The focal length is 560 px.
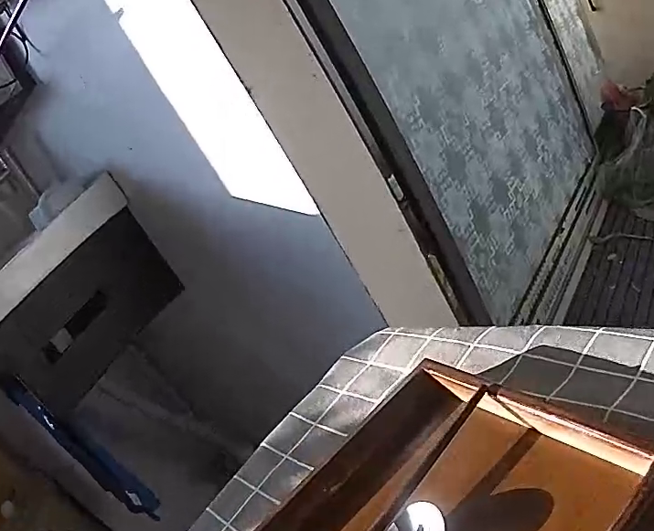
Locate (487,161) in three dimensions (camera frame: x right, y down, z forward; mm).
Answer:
(307, -214, 1068)

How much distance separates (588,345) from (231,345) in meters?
0.792

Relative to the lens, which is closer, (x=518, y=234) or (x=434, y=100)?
(x=434, y=100)

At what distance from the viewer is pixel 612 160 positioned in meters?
1.450

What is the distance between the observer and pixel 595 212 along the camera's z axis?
142.0 cm

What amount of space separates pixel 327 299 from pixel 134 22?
1.510ft

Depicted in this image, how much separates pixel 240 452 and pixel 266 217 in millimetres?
727

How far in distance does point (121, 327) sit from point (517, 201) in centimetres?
81.7

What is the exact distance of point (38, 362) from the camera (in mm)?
788

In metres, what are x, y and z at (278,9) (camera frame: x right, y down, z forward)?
(-0.070, -0.327, 0.660)

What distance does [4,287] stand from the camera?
0.745 m

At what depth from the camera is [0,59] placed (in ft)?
2.581

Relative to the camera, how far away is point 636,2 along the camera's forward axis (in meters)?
1.511

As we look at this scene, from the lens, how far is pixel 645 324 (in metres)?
1.044

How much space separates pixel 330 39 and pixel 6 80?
533mm

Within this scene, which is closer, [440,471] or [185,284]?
[440,471]

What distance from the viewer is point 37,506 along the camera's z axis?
1023 mm

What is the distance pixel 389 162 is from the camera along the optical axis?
84.8 centimetres

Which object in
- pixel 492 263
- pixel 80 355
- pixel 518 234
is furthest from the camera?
pixel 518 234

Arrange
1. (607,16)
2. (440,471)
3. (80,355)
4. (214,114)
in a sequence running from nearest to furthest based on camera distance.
(440,471)
(214,114)
(80,355)
(607,16)

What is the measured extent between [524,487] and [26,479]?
1.144m

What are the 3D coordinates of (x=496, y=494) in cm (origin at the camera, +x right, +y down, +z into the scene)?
(8.2, 11.0, 24.7)

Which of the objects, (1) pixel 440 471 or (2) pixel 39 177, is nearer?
(1) pixel 440 471
